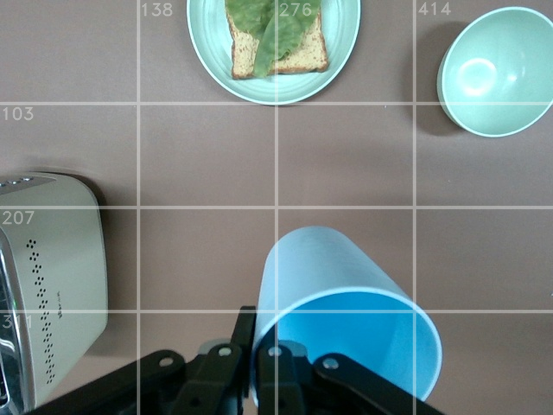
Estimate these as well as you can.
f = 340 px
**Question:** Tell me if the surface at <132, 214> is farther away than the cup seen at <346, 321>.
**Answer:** Yes.

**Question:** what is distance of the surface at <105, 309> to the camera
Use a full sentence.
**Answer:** As far as I can tell, the surface at <105, 309> is 48.4 cm from the camera.

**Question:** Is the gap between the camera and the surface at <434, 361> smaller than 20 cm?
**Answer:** Yes.

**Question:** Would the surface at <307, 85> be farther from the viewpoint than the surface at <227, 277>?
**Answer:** No.

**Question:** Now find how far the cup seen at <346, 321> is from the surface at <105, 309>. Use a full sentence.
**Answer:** The distance from the surface at <105, 309> to the cup seen at <346, 321> is 41.3 cm.

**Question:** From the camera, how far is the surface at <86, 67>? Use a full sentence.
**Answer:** From the viewpoint of this photo, the surface at <86, 67> is 41.9 cm away.

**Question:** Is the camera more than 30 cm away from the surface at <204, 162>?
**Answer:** Yes.

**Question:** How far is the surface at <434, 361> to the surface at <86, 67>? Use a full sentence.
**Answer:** The surface at <434, 361> and the surface at <86, 67> are 48.3 cm apart.

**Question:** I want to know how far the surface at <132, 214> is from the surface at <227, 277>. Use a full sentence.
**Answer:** The distance separating the surface at <132, 214> and the surface at <227, 277> is roughly 16.1 cm.

